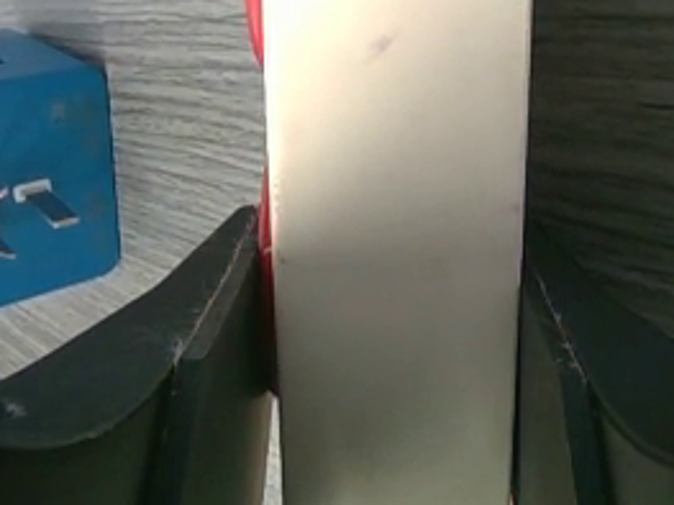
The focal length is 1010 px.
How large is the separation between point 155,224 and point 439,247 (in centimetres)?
16.1

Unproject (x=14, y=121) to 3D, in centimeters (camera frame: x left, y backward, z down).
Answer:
(7.9, -25.0, -3.3)

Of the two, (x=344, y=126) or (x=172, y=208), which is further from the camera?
(x=172, y=208)

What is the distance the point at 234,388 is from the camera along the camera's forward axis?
0.105 meters

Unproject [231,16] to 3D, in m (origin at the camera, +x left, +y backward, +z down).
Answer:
(0.022, -0.205, -0.049)

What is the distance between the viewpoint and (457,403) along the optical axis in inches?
4.64

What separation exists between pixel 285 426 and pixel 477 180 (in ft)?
0.125

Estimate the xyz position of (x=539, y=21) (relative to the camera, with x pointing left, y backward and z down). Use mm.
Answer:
(-29, -139, -33)

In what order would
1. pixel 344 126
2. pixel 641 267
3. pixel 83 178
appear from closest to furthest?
pixel 344 126
pixel 641 267
pixel 83 178

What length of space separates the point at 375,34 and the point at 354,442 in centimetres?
4.9

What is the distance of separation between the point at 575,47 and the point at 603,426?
0.236ft

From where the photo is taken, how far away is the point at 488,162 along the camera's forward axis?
0.105 metres

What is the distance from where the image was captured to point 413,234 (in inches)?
4.33

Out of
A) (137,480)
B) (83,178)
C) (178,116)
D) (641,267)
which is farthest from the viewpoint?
(83,178)

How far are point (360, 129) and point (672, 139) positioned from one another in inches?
1.81

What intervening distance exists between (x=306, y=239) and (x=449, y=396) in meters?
0.025

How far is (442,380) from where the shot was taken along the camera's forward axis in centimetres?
11.7

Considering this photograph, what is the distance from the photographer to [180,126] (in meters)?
0.235

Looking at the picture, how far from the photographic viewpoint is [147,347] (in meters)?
0.094

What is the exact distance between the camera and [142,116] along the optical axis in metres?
0.250

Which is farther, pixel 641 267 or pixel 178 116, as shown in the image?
pixel 178 116

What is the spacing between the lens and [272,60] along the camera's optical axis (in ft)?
0.340

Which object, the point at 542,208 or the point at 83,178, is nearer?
the point at 542,208
